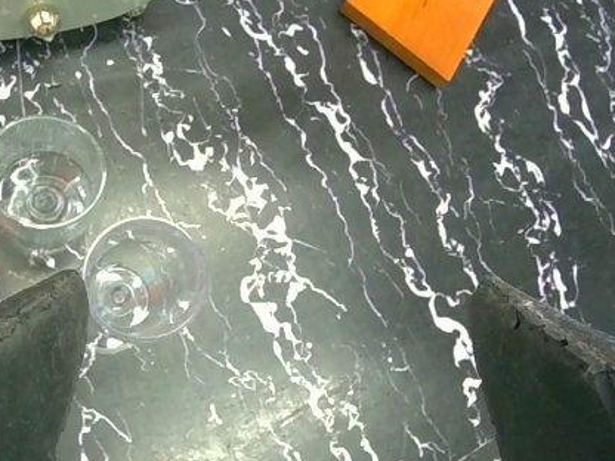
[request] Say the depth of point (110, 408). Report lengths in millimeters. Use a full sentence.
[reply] Point (110, 408) appears at a camera distance of 451 mm.
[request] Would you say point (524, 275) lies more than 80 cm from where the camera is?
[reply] Nope.
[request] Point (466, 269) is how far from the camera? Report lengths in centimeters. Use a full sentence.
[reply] From where the picture was taken, point (466, 269) is about 58 cm away.
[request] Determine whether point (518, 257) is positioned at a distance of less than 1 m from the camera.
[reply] Yep.
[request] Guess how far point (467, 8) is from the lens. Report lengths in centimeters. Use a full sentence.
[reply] Point (467, 8) is at a depth of 61 cm.
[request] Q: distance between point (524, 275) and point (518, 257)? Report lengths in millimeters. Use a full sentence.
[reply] The distance from point (524, 275) to point (518, 257) is 17 mm.
